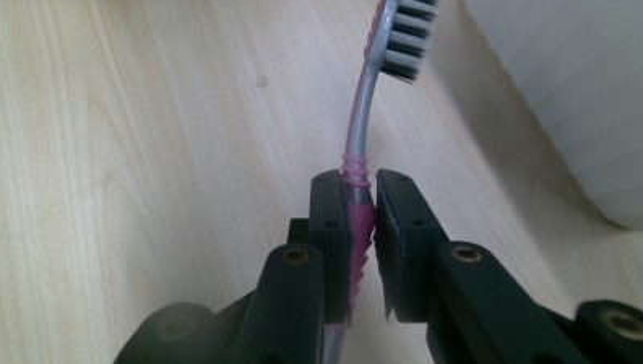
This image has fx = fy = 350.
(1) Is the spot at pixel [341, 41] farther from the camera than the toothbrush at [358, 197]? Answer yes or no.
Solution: Yes
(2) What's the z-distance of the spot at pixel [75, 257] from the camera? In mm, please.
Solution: 154 mm
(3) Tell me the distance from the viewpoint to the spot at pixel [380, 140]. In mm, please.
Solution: 160 mm
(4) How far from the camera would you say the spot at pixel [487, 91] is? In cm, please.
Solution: 16.2 cm
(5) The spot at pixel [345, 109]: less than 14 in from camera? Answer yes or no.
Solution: Yes
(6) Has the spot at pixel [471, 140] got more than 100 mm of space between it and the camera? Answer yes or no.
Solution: Yes
